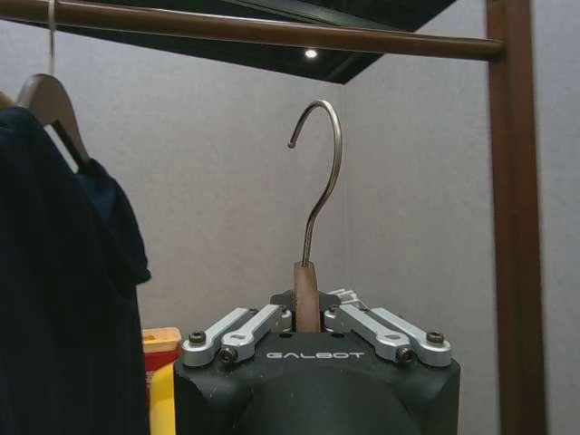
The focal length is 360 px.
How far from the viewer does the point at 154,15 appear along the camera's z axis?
0.371m

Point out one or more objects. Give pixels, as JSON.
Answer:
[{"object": "hanger", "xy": [308, 299]}]
